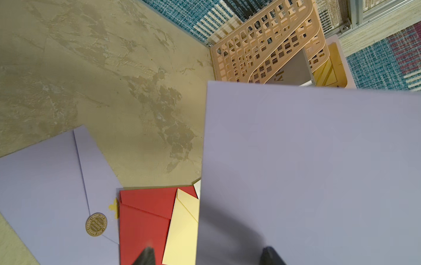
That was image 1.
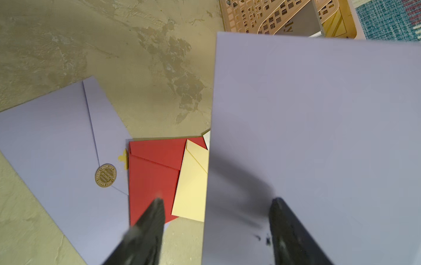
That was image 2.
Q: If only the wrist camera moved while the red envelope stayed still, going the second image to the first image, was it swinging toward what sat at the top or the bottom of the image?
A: the top
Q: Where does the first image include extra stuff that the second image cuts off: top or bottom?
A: top
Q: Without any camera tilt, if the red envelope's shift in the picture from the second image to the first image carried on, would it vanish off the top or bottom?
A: bottom
